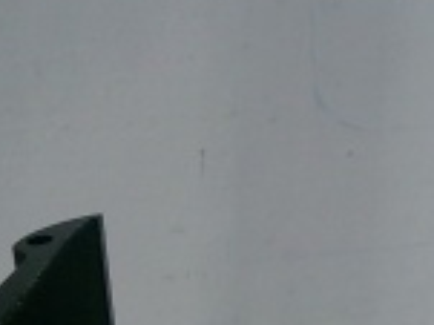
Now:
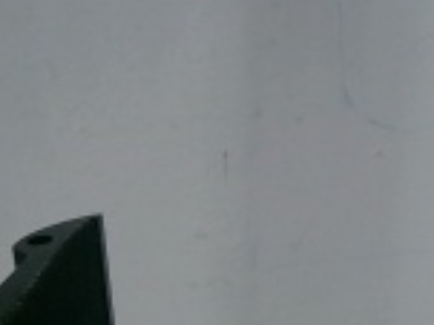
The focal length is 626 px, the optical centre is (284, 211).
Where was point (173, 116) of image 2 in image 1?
[153, 115]
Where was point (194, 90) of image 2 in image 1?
[172, 91]
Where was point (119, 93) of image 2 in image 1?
[101, 92]
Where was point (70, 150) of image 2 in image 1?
[53, 147]
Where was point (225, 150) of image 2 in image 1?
[202, 149]
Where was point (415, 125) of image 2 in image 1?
[384, 127]
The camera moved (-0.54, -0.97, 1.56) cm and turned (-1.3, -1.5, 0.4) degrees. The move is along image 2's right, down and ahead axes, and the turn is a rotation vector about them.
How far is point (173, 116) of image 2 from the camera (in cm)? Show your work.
Same point in image 1: (153, 115)
Lens distortion: small
Without the rotation = (153, 115) rotated by (1.3, 1.5, -0.4) degrees = (169, 102)
Parallax in y = 102 − 116 = -14 px
Pixels from centre = 102 − 211 = -109 px
Depth = (focal length × move down − pixels from centre × move ahead) / parallax = (626 × (-0.97) − (-109) × 1.56) / (-14) = (-607.22 − (-170.04)) / (-14) = -437.18 / (-14) = 31.2 cm
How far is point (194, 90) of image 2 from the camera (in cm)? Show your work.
Same point in image 1: (172, 91)
Lens distortion: small
Without the rotation = (172, 91) rotated by (1.3, 1.5, -0.4) degrees = (187, 77)
Parallax in y = 77 − 90 = -13 px
Pixels from centre = 77 − 211 = -134 px
Depth = (focal length × move down − pixels from centre × move ahead) / parallax = (626 × (-0.97) − (-134) × 1.56) / (-13) = (-607.22 − (-209.04)) / (-13) = -398.18 / (-13) = 30.6 cm
